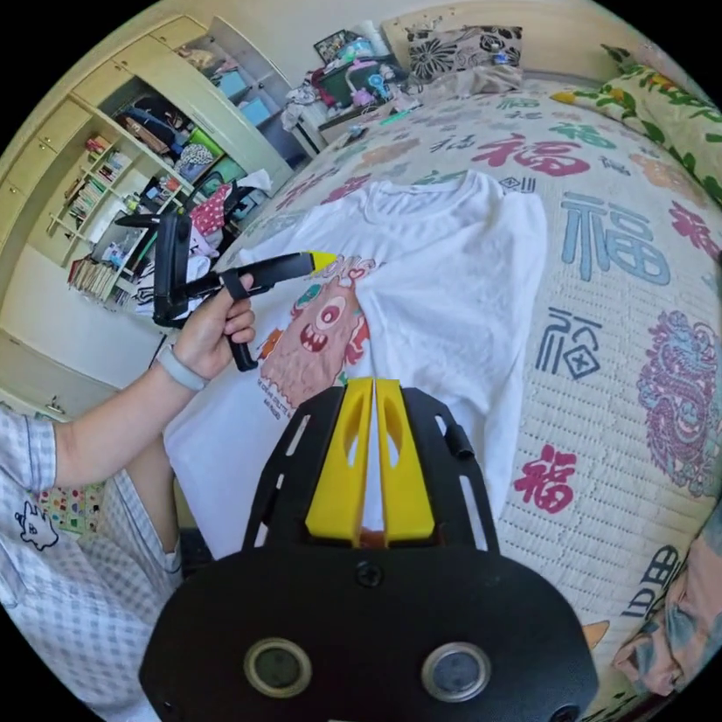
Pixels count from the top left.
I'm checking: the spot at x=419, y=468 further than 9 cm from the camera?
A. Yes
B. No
B. No
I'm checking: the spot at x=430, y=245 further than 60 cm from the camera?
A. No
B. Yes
A. No
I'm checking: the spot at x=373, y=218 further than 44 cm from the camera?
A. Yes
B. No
B. No
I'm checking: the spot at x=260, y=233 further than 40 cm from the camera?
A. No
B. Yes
B. Yes
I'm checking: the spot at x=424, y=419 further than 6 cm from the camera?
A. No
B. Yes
B. Yes
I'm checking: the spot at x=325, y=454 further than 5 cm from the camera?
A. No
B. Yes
B. Yes
